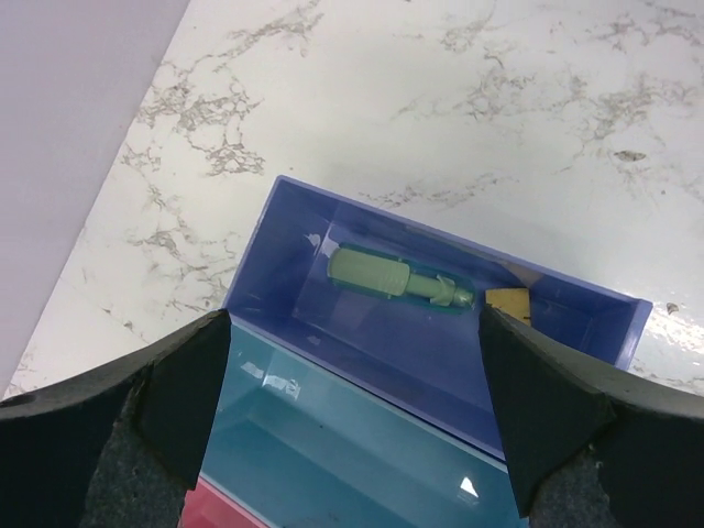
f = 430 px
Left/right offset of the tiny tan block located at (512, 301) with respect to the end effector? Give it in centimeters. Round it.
right 8
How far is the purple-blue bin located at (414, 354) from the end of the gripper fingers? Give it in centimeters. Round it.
11
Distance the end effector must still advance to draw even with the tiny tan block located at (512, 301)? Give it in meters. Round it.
0.05
